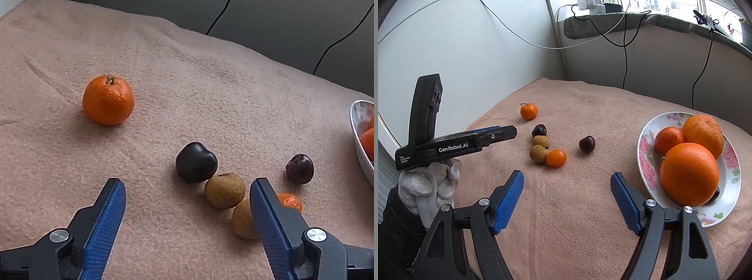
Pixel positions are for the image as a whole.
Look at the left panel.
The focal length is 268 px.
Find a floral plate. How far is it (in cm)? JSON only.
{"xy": [362, 160], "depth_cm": 22.6}
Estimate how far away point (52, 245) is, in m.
0.067
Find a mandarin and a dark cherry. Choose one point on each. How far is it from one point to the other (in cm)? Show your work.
Mandarin: at (108, 100), depth ≈ 17.2 cm
Dark cherry: at (195, 162), depth ≈ 16.9 cm
Difference in the image plane ≈ 7.0 cm
Depth difference = 17.2 - 16.9 = 0.3 cm
Total distance = √(difference in the image plane² + depth difference²) = √(7.0² + 0.3²) = 7.0 cm
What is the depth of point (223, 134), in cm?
21.9
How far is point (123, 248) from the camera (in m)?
0.130
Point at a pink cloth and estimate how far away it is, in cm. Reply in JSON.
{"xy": [19, 173], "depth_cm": 13.5}
